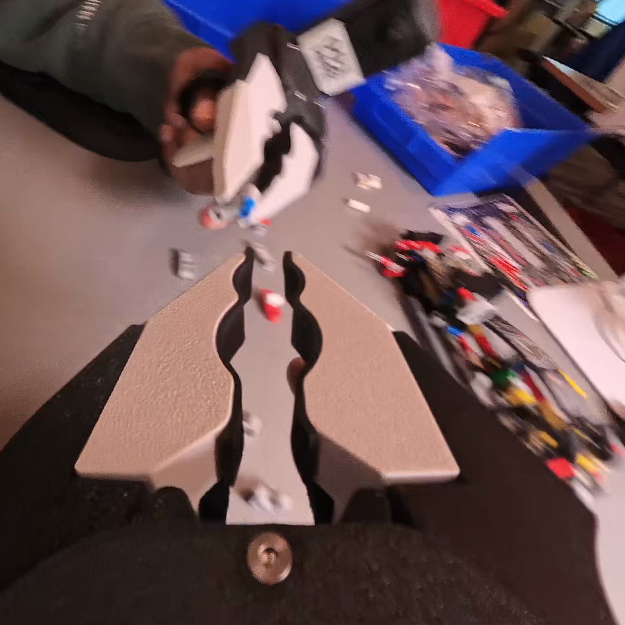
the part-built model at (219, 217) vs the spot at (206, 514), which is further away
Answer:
spot at (206, 514)
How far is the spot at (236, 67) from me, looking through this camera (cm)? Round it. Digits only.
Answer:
18
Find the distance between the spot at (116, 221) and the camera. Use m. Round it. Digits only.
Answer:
0.26
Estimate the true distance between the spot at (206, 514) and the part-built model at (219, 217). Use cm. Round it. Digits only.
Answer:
14
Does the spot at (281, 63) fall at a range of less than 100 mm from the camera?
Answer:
no
